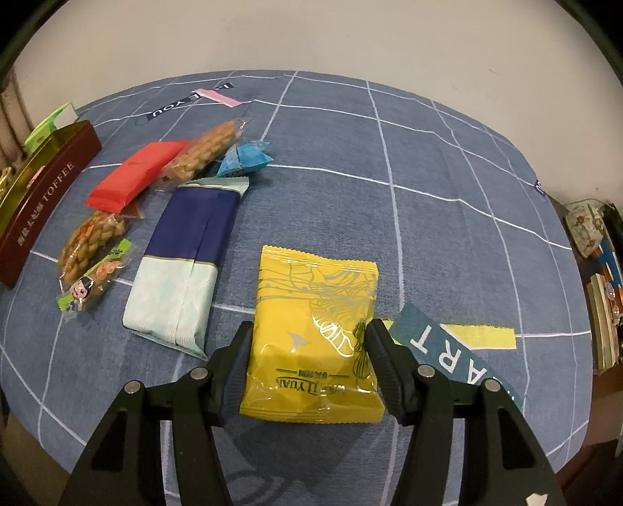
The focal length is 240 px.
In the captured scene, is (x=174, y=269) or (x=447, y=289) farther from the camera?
(x=447, y=289)

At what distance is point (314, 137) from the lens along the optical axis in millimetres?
217

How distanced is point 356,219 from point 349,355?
101 millimetres

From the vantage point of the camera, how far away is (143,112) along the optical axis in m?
0.247

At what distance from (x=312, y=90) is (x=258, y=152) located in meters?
0.213

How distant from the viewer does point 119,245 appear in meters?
0.141

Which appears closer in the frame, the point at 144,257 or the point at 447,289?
the point at 144,257

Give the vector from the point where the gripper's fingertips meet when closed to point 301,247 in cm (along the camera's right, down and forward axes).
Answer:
(-0.7, -4.7, 2.6)

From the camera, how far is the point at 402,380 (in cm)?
7.1

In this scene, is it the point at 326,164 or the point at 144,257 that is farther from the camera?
the point at 326,164

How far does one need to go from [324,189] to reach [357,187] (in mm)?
28

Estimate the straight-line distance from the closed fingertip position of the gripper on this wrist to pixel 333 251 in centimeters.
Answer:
5.4

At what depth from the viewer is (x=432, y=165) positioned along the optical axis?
0.220 m

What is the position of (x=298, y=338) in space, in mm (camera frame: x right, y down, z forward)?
(-6, 34, 108)

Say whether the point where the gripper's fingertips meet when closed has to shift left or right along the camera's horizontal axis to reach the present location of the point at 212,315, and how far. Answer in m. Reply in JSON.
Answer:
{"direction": "left", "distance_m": 0.058}

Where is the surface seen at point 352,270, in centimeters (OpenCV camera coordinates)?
(2.4, 0.4, 14.0)

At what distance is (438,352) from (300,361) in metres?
0.089

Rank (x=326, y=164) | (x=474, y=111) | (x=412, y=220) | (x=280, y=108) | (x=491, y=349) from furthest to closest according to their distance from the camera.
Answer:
1. (x=474, y=111)
2. (x=280, y=108)
3. (x=326, y=164)
4. (x=412, y=220)
5. (x=491, y=349)

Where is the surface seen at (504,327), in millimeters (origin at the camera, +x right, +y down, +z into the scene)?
(153, 50, 140)

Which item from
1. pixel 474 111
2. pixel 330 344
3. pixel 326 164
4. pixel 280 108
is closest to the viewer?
pixel 330 344

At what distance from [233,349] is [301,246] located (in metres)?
0.085

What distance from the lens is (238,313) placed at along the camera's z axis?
0.428 ft

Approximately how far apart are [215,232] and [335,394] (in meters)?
0.114

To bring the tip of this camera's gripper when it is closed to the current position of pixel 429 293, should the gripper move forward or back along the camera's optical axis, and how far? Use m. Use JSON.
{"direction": "forward", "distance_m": 0.019}

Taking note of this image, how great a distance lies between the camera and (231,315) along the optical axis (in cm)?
12.9

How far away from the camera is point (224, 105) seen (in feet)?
0.806

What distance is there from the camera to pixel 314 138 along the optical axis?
217 millimetres
